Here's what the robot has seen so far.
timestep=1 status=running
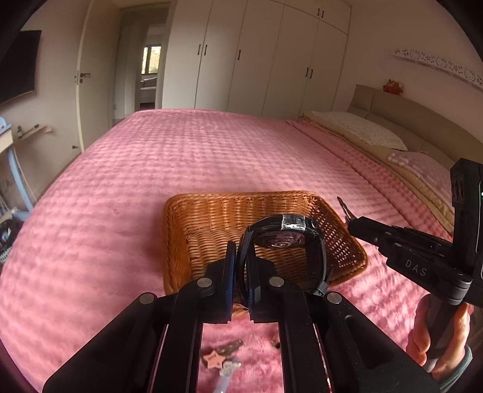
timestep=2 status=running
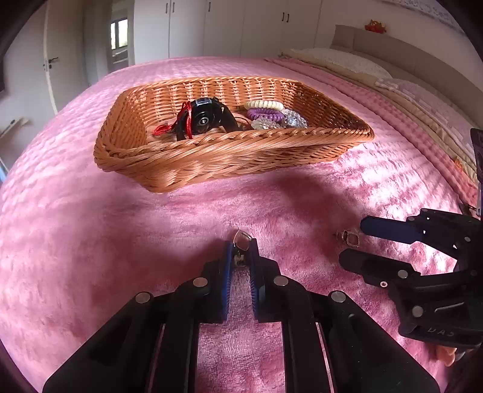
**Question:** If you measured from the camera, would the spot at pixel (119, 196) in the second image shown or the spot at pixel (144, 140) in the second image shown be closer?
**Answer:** the spot at pixel (119, 196) in the second image shown

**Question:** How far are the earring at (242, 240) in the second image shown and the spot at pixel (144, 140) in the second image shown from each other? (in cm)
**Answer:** 15.6 centimetres

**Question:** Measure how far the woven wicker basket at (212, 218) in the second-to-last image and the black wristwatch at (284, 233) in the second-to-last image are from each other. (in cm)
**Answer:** 20.4 centimetres

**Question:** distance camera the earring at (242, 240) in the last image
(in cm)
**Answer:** 12.9 centimetres

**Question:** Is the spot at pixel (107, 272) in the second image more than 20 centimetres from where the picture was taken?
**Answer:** no

